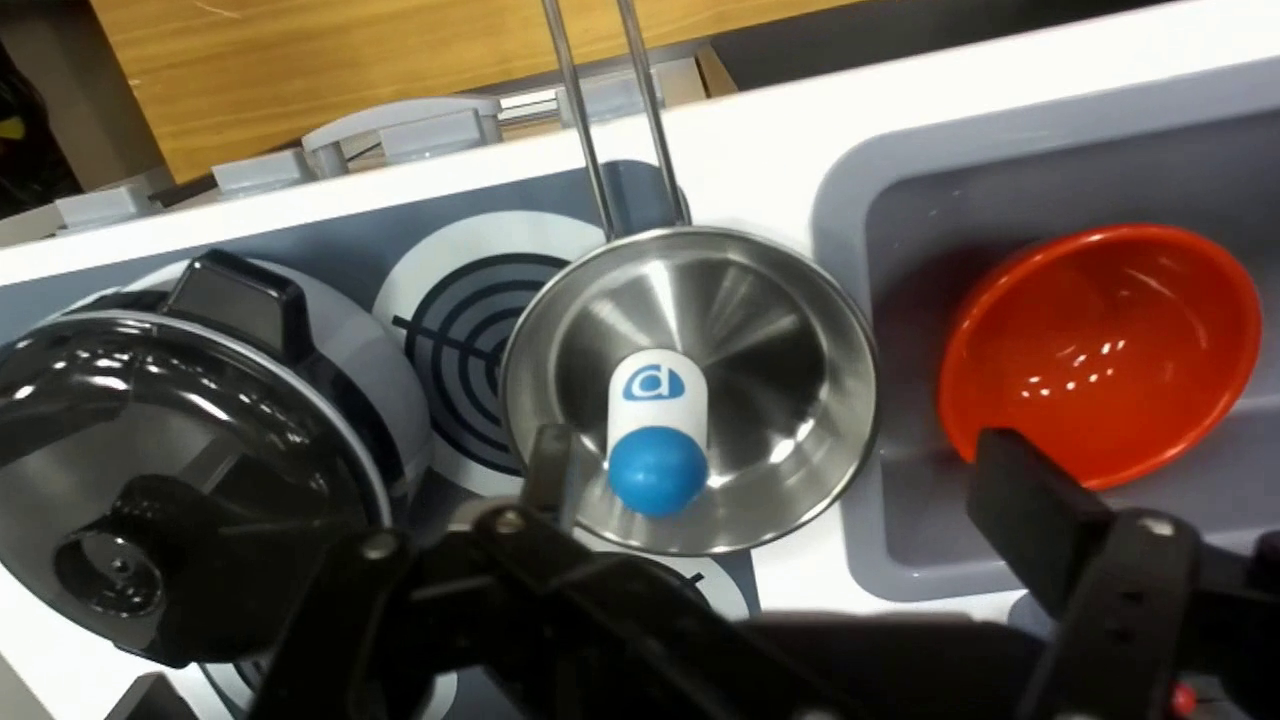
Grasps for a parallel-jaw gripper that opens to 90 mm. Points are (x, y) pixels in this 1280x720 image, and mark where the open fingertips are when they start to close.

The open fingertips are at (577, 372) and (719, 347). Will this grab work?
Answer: No

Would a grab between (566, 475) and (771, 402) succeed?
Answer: Yes

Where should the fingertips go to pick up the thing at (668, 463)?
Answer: [[576, 420], [740, 432]]

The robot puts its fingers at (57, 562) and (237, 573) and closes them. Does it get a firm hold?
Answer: Yes

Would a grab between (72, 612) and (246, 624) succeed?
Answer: No

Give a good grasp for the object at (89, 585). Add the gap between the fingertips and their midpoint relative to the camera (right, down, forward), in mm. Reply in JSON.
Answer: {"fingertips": [[24, 545], [260, 553]], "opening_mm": 65, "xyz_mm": [-139, 52, 205]}

